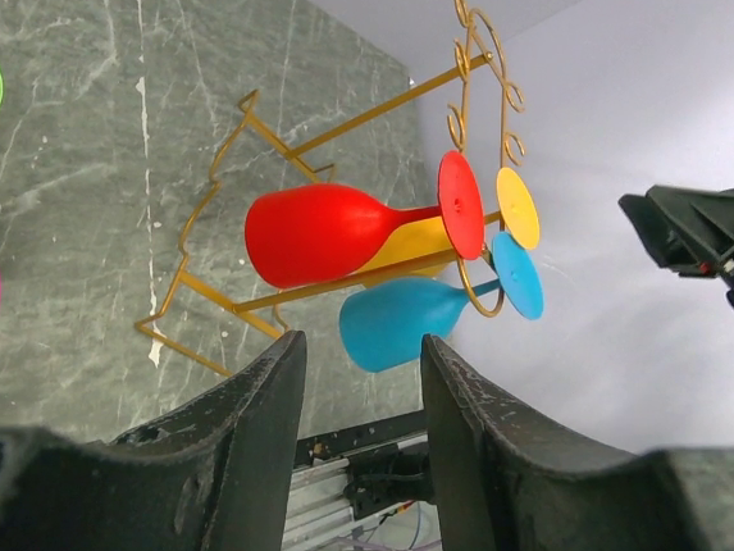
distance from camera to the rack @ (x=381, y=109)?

around 57 cm

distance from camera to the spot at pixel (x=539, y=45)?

around 95 cm

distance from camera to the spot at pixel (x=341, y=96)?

around 87 cm

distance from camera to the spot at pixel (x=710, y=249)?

around 41 cm

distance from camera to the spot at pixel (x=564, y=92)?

around 91 cm

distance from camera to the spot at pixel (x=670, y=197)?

around 42 cm

